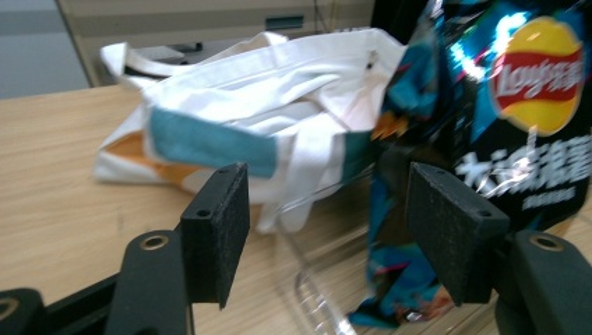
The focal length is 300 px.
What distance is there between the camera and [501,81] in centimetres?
14.8

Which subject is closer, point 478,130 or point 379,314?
point 478,130

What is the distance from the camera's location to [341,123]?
0.393 metres

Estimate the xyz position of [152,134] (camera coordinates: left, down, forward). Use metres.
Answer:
(0.099, -0.023, 0.209)

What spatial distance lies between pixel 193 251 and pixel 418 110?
138 millimetres

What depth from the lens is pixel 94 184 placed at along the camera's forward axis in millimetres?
298

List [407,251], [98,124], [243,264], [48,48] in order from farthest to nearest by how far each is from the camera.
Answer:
[48,48] > [98,124] > [243,264] > [407,251]

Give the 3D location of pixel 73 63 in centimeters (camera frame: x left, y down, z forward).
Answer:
(84.6, -39.6, 113.9)

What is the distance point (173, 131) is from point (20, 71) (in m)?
1.314

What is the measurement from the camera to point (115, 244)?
0.249 m

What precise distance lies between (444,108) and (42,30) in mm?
1386

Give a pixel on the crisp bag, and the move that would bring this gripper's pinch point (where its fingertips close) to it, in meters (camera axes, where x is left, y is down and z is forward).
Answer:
(490,140), offset (-0.087, -0.021, 0.036)

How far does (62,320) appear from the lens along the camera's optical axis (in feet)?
0.187

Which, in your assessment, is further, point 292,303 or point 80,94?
point 80,94

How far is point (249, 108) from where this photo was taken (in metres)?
0.368

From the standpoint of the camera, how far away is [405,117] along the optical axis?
17.1cm

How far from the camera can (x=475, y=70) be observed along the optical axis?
146mm

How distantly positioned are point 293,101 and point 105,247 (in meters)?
0.265
